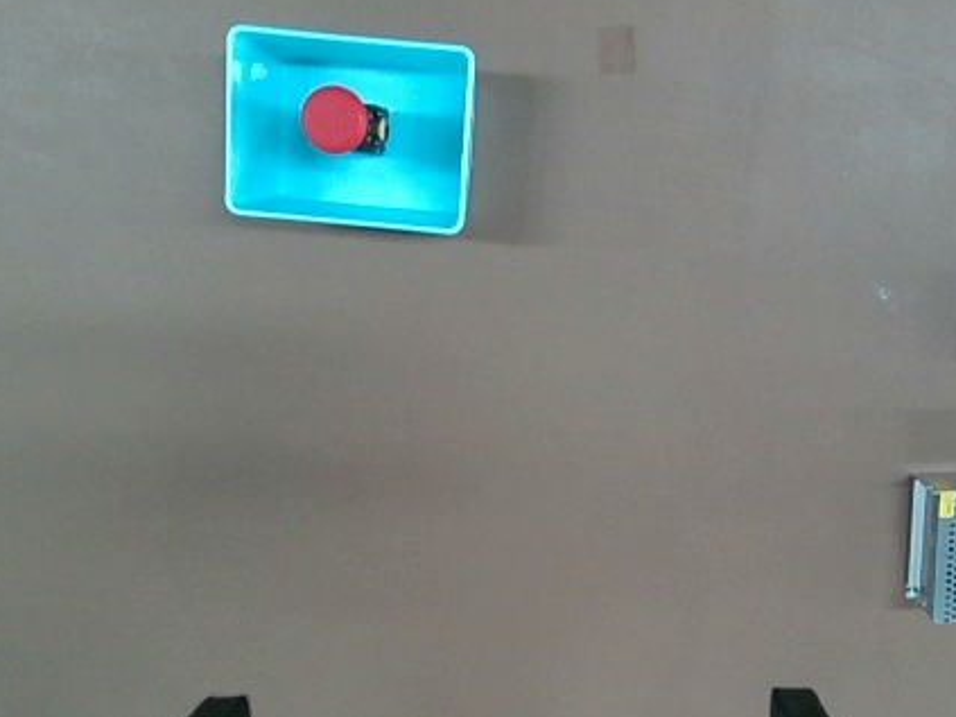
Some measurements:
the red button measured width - 3.8 centimeters.
